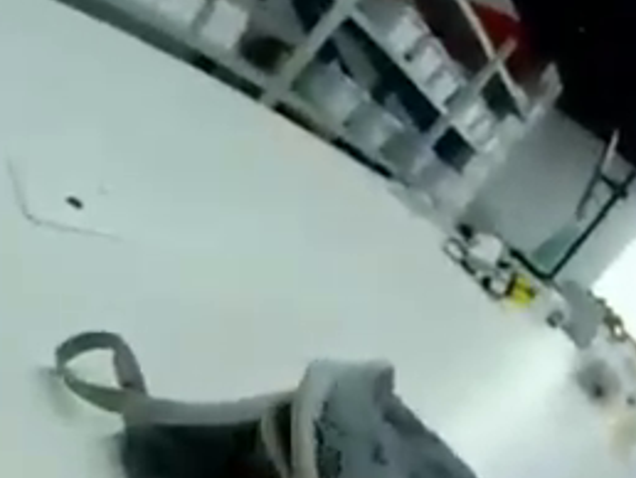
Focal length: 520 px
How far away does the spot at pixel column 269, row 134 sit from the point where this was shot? That's 84.3 cm.
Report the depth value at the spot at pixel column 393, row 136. Depth: 374.8 cm.
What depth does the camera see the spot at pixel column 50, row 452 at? 13.1 cm or so.
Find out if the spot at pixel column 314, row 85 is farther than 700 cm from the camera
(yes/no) no
